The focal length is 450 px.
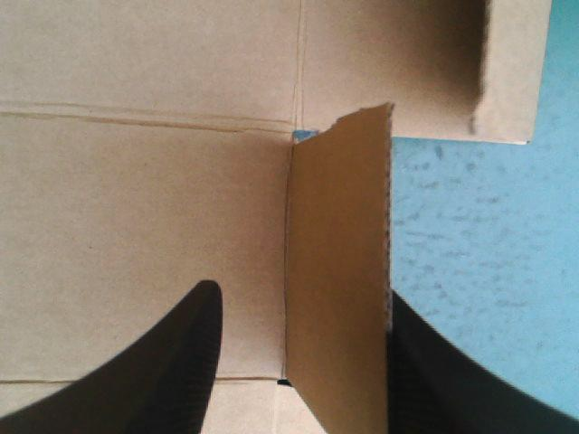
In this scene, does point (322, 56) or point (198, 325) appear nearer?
point (198, 325)

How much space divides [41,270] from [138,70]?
0.084m

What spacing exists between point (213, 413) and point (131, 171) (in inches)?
4.20

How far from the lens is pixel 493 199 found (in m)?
0.196

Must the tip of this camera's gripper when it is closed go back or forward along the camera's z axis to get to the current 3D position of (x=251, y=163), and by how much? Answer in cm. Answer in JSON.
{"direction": "forward", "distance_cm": 5.4}

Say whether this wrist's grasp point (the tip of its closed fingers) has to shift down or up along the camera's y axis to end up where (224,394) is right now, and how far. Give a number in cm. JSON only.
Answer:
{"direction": "down", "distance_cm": 5.1}

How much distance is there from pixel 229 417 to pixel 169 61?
0.486ft

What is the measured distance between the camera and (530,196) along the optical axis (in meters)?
0.199

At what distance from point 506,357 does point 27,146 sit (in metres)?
0.222

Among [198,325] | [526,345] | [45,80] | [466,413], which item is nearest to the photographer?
[466,413]

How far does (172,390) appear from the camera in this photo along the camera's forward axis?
7.7cm

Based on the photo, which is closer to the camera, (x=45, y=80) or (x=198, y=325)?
(x=198, y=325)

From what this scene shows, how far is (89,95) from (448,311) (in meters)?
0.173

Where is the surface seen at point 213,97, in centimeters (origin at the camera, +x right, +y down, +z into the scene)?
(-2.9, -3.8, 17.1)

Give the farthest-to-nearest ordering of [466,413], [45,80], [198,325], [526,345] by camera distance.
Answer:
[526,345], [45,80], [198,325], [466,413]

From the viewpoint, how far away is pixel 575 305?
212 millimetres

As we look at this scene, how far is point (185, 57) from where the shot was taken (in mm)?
167

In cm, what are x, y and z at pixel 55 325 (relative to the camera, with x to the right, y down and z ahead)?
(-9.0, 5.0, 17.4)

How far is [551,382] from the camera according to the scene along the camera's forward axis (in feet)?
0.712

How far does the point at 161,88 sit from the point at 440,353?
132 mm

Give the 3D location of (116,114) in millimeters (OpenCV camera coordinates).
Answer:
(-64, -30, 166)

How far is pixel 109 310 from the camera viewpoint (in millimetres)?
177

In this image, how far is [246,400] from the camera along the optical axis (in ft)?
0.631

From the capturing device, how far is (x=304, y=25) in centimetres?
17.2

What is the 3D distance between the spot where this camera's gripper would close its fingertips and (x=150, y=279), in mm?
78

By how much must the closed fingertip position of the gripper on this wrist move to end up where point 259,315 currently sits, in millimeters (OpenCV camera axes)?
(-14, 18, 65)

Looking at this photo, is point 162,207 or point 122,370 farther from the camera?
point 162,207
